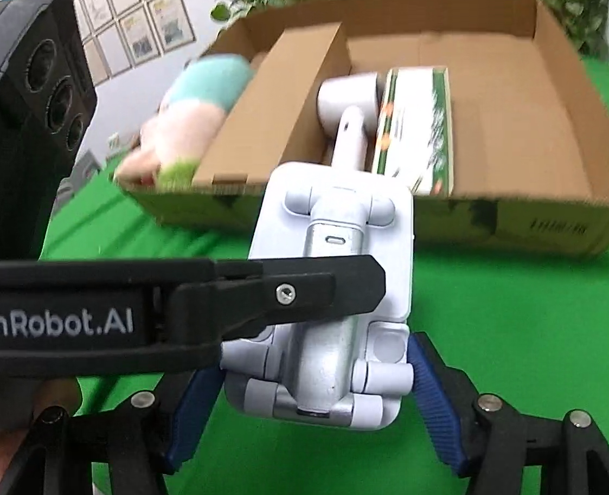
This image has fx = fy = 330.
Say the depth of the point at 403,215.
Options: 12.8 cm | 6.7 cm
12.8 cm
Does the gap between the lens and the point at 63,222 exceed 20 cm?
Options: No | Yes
Yes
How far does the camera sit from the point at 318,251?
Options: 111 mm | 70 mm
111 mm
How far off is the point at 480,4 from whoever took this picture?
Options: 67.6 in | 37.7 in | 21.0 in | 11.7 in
11.7 in
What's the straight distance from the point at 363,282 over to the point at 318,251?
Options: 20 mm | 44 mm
20 mm
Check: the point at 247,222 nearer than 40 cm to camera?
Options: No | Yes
Yes
